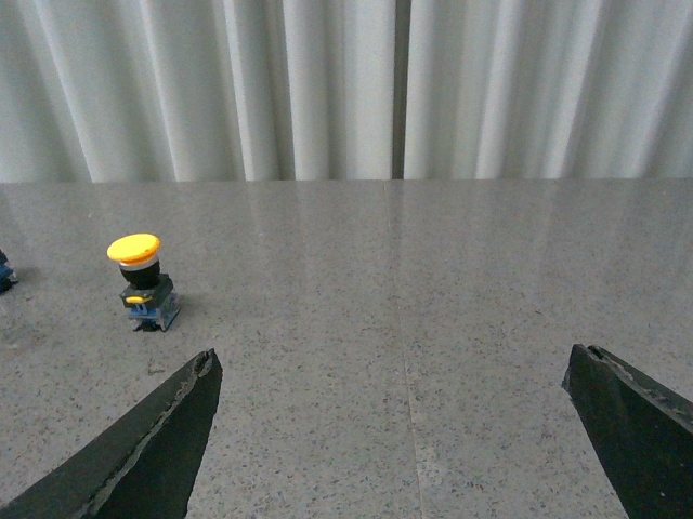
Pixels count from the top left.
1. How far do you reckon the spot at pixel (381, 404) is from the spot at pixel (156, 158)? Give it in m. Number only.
0.614
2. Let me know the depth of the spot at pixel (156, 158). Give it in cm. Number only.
72.2
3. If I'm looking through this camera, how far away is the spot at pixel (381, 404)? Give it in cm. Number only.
29.5
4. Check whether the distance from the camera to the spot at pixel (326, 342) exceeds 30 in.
no
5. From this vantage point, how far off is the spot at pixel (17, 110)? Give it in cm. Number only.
66.2
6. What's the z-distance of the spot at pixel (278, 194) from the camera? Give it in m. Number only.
0.643
